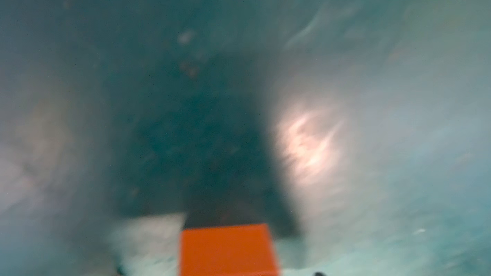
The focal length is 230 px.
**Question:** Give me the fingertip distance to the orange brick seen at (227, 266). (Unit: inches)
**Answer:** 1.1

